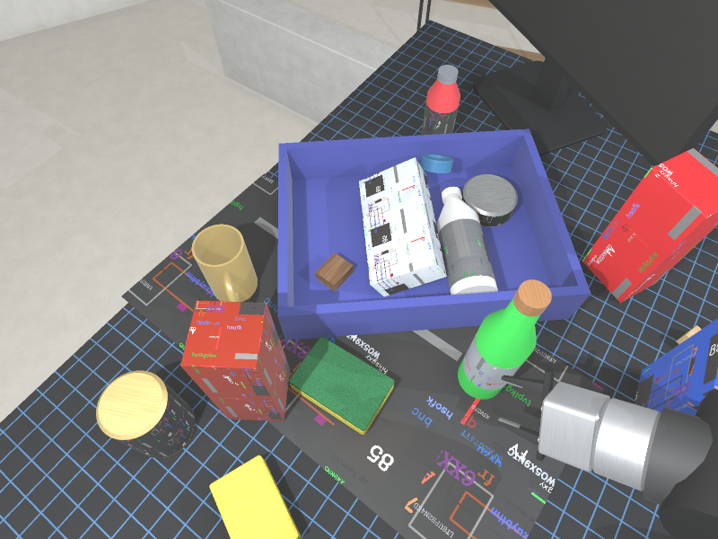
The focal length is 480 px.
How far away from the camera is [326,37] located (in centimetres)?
170.2

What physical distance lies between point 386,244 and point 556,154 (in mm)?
387

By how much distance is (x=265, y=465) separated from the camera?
554 mm

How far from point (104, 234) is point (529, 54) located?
1.98 metres

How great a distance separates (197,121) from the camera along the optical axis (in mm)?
2016

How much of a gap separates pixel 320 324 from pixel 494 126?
1.687 ft

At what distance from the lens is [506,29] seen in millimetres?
2352

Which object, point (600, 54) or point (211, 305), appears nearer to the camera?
point (211, 305)

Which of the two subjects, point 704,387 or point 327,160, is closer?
point 704,387

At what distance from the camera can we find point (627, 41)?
67.8 cm

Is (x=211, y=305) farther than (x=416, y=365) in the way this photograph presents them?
No

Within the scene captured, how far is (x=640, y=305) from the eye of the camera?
0.70 meters

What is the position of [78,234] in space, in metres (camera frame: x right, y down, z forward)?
(-0.996, -0.126, 1.719)

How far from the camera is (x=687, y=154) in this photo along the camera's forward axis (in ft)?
1.88

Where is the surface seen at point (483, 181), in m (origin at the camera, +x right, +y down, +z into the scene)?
(0.197, -0.138, 0.766)

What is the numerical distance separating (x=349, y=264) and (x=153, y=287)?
0.953ft

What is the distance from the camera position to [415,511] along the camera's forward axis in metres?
0.56
